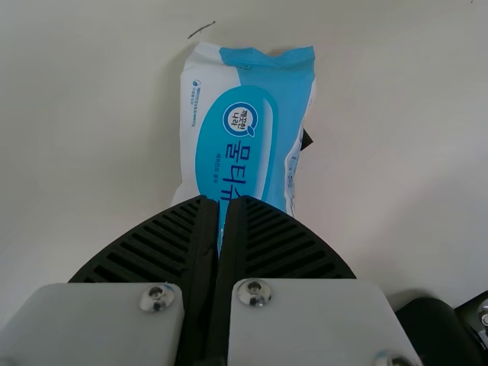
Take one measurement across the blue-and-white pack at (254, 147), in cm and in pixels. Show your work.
True size ≈ 7.1 cm
Endpoints: (180, 143), (299, 151)
Size in pixels = √((299 − 180)² + (151 − 143)²) = 119 px
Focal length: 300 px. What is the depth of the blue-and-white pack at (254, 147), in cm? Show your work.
Distance = focal length × true size ÷ size in pixels = 300 × 7.1 ÷ 119 = 17.9 cm
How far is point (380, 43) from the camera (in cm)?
20.4
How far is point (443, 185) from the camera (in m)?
0.21
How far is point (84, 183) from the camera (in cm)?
23.7
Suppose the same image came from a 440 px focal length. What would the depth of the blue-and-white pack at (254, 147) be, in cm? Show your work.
Distance = focal length × true size ÷ size in pixels = 440 × 7.1 ÷ 119 = 26.3 cm
